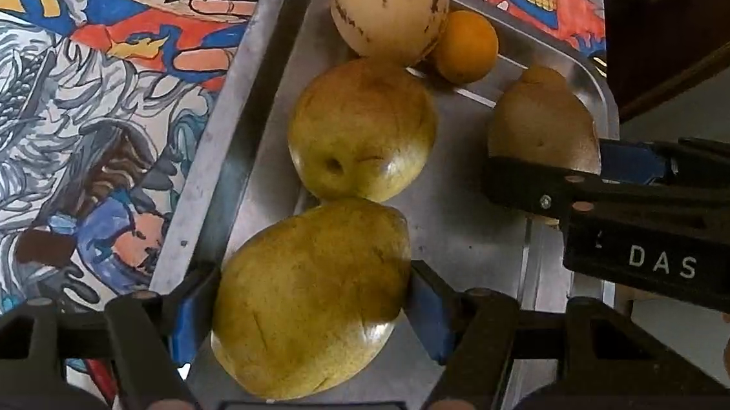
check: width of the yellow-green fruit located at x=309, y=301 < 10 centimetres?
Yes.

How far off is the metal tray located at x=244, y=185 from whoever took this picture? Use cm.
Approximately 18 centimetres.

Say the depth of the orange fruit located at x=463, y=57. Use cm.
Approximately 20 centimetres.

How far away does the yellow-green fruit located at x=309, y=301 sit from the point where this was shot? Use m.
Approximately 0.12 metres.

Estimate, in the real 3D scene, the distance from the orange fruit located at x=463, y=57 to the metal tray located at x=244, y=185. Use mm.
Approximately 112 millimetres.

